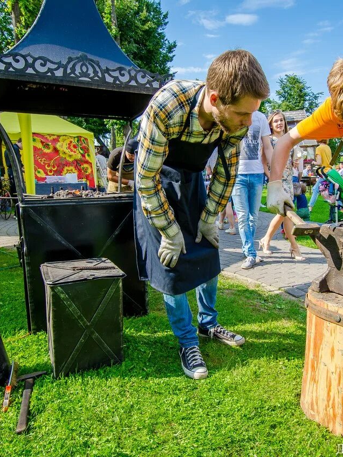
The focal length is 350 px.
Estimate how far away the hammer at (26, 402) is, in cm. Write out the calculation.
Edge pixels: (38, 371), (16, 433)
Real size parallel to the image plane ≈ 39.2 cm
Size in pixels = √((38 - 16)² + (433 - 371)²) = 66 px
Depth = focal length × real size / size in pixels = 350 × 39.2 / 66 = 207.9 cm
